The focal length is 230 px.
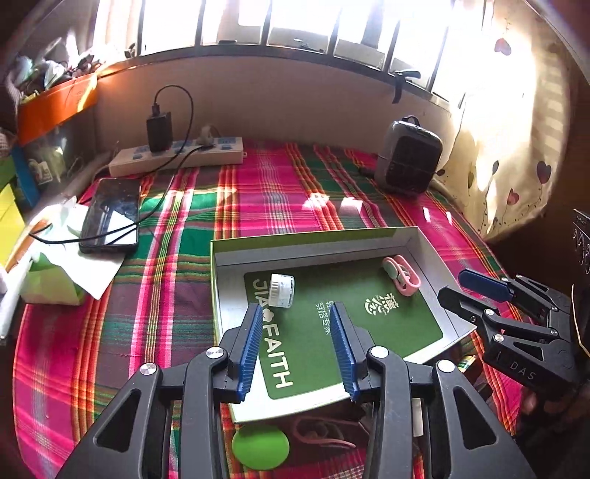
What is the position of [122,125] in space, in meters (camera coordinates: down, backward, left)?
(-0.286, -0.350, 0.394)

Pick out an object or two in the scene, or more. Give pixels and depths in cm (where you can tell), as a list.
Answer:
- curtain (516, 147)
- phone (110, 216): 20.8 cm
- green round lid (260, 445)
- power strip (177, 157): 32.1 cm
- small white jar (281, 289): 17.8 cm
- pink clip (401, 276): 22.3 cm

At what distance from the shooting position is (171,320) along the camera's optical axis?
0.548ft

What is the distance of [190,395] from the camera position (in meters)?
0.055

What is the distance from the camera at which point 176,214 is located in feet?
0.839

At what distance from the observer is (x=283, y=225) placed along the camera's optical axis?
270mm

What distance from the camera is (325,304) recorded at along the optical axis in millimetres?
202

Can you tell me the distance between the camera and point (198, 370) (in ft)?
0.218

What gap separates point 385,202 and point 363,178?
0.261ft

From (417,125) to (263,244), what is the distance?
380 mm

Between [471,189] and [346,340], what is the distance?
626mm

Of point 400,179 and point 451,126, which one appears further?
point 451,126

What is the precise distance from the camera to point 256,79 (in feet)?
1.187

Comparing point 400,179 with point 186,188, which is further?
point 400,179

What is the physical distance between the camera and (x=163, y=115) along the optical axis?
11.19 inches

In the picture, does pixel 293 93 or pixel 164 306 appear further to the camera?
pixel 293 93

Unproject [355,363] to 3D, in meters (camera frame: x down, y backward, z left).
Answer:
(0.041, -0.072, -0.022)

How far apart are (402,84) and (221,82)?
0.404 m
